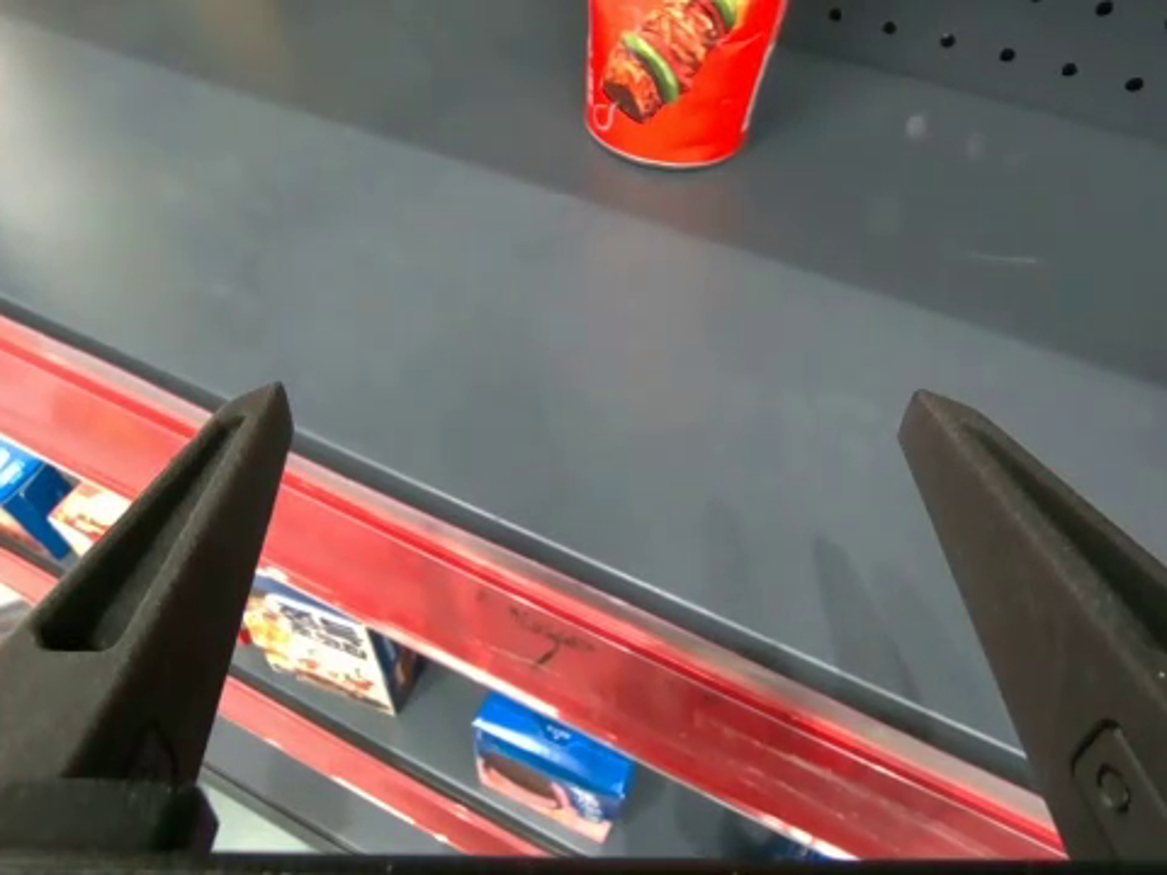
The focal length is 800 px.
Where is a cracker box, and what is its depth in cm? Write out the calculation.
Position in the image: (545, 766)
Edge pixels: (475, 731), (621, 803)
Apparent size = √((621 − 475)² + (803 − 731)²) = 163 px
Real size ≈ 9.2 cm
Depth = focal length × real size ÷ apparent size = 800 × 9.2 ÷ 163 = 45.2 cm
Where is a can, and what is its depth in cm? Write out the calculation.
Position in the image: (677, 49)
Edge pixels: (587, 83), (759, 83)
Apparent size = 759 − 587 = 172 px
Real size ≈ 6.9 cm
Depth = focal length × real size ÷ apparent size = 800 × 6.9 ÷ 172 = 32.1 cm
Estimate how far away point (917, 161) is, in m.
0.346
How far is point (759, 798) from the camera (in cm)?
22.5
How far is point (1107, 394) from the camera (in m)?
0.282
